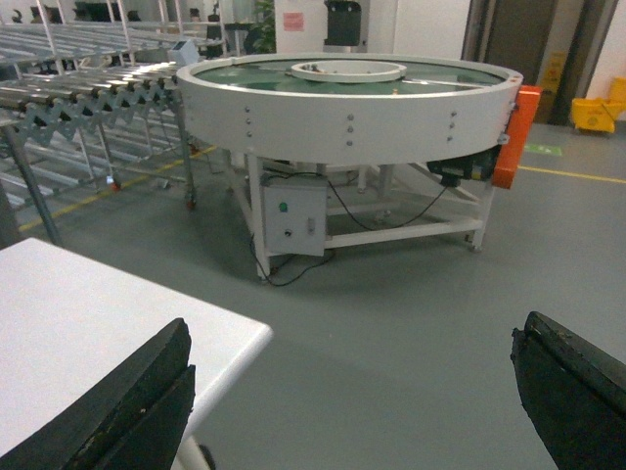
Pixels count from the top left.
Measured from the camera, the white tabletop at column 89, row 324 is 47 centimeters away.
The distance from the white tabletop at column 89, row 324 to the spot at pixel column 450, row 101 is 133 centimeters.
From the camera's viewpoint, the closer of the spot at pixel column 82, row 112 and the spot at pixel column 61, row 379 is the spot at pixel column 61, row 379.
